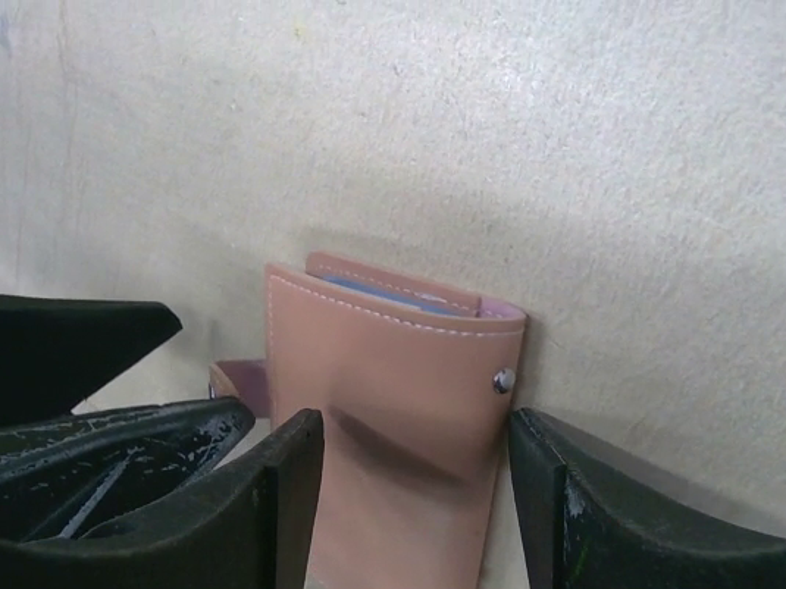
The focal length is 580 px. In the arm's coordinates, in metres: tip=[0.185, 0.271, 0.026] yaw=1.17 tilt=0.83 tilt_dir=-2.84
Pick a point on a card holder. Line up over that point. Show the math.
Card holder: pixel (409, 382)
Spot straight below the gripper: (416, 421)
Error right in the image ≈ 0.000 m
Error up in the image ≈ 0.012 m
Image right, in the arm's axes = (cos(yaw), sin(yaw)) = (cos(1.17), sin(1.17)) = (0.390, 0.921)
Image up, in the arm's axes = (-sin(yaw), cos(yaw)) = (-0.921, 0.390)
Move = error right · image right + error up · image up = 0.000 · (0.390, 0.921) + 0.012 · (-0.921, 0.390) = (-0.011, 0.005) m
New position = tip + move = (0.185, 0.271) + (-0.011, 0.005) = (0.174, 0.276) m
Length of the move = √((-0.011)² + 0.005²) = 0.012 m
Already lined up (within 0.02 m)? 0.012 < 0.02, so yes
